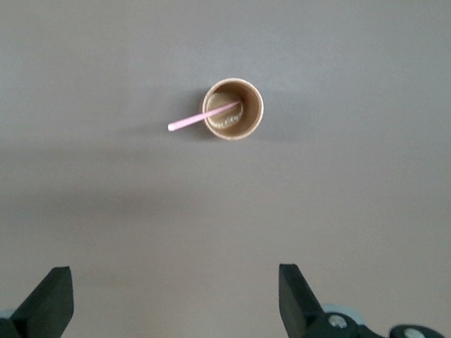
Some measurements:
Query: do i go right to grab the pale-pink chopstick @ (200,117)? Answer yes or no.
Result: yes
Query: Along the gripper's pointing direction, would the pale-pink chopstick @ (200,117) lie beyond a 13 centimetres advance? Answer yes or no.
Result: yes
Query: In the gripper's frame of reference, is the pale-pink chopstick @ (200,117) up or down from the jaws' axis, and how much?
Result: up 5.9 centimetres
